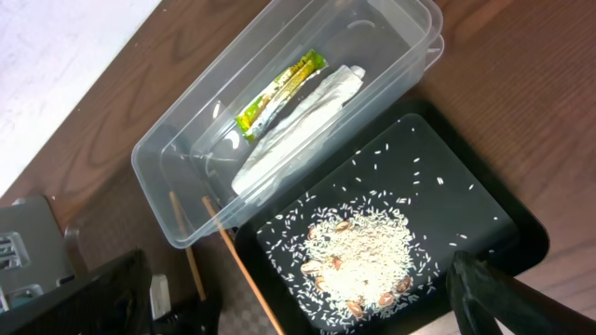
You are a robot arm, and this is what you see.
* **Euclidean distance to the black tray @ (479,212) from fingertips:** 27.6 cm
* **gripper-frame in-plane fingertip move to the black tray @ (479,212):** right by 18.3 cm, down by 9.6 cm
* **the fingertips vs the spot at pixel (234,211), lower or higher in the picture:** lower
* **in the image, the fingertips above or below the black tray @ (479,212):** below
